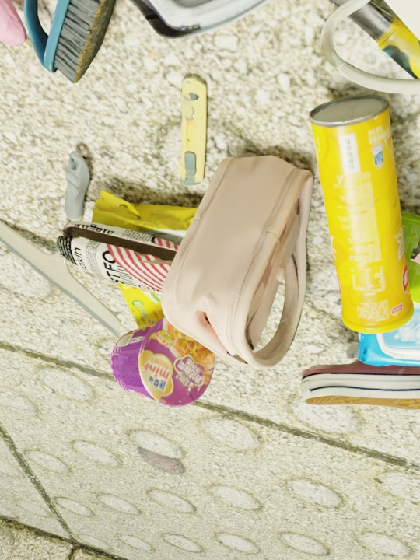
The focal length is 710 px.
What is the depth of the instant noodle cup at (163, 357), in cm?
89.7
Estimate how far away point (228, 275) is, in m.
0.71
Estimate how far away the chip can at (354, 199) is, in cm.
65.7
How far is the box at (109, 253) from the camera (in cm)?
78.6
